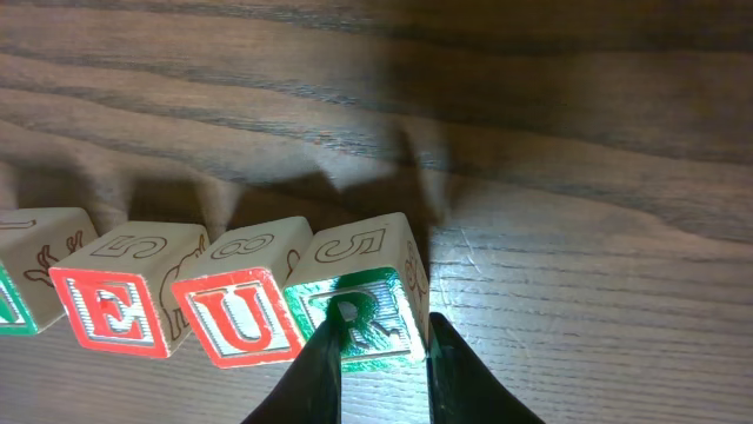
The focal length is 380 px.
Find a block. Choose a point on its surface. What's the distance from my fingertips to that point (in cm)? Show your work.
Where the fingertips would meet: at (372, 350), depth ≈ 9.5 cm
Block: at (42, 233), depth ≈ 11.7 cm
Forward = object depth - fingertip depth = 11.7 - 9.5 = 2.2 cm
Right of the fingertips ≈ -10.2 cm
Down from the fingertips ≈ -2.8 cm
Distance = √(forward² + right² + down²) = √(2.2² + (-10.2)² + (-2.8)²) = 10.8 cm
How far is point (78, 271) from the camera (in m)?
0.102
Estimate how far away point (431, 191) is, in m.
0.110
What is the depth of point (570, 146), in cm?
9.9
